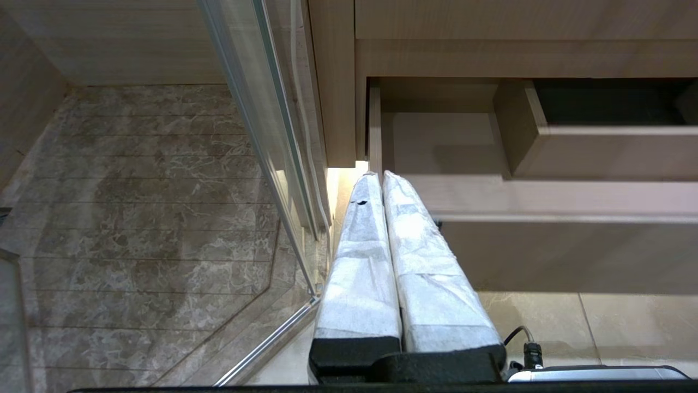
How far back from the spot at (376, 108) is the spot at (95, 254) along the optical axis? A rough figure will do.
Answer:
23 cm
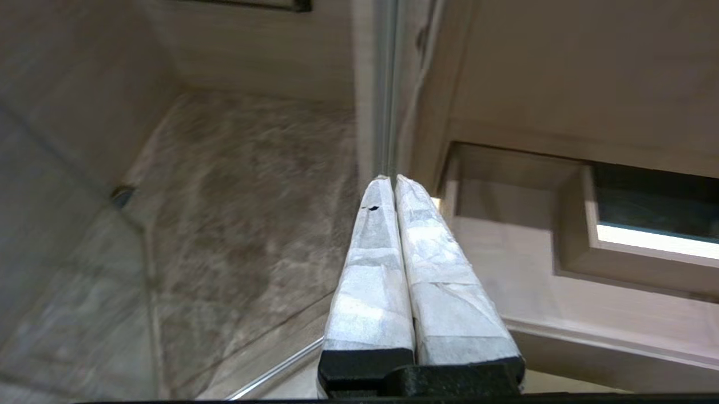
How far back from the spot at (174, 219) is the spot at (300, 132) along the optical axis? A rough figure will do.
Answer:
18 cm
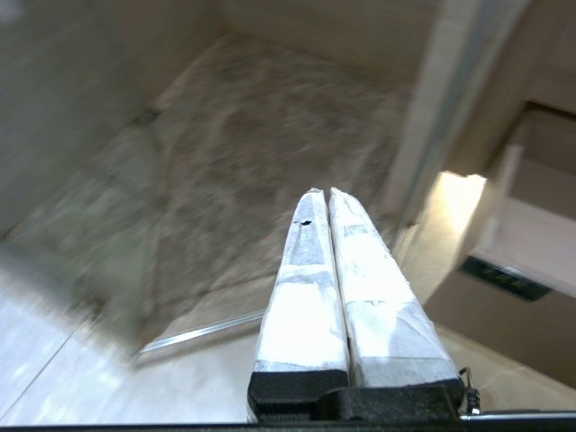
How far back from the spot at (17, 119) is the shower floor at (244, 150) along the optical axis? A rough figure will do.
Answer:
21 cm
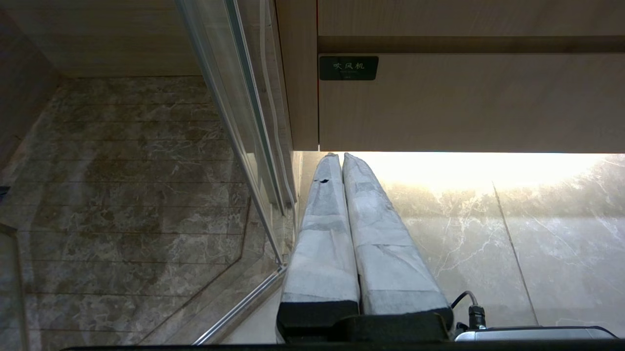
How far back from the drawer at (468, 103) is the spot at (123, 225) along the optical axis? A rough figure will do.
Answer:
21 cm
